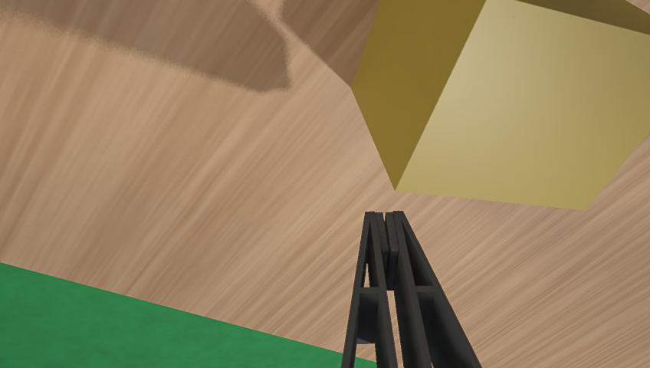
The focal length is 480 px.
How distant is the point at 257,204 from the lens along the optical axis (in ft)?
0.643

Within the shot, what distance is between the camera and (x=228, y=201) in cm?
19.2

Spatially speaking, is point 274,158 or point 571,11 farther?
point 274,158

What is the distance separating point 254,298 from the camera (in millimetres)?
237

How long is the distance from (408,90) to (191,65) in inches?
2.78

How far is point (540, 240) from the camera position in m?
0.247

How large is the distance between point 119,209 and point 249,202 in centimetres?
4.9

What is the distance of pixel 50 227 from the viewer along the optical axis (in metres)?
0.185

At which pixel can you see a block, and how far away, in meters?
(506, 96), 0.113 meters

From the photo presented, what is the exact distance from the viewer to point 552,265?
0.264 metres

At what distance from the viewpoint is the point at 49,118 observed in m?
0.156

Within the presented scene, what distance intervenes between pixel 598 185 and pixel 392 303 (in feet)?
0.469

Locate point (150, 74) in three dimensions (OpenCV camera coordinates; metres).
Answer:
(-0.055, -0.035, 0.152)

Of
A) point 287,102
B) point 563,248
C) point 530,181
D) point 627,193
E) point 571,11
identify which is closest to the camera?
point 571,11

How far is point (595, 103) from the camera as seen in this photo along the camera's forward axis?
119 mm

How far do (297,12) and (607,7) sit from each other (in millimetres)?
85

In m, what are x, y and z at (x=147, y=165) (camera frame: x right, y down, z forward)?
(-0.064, -0.007, 0.174)
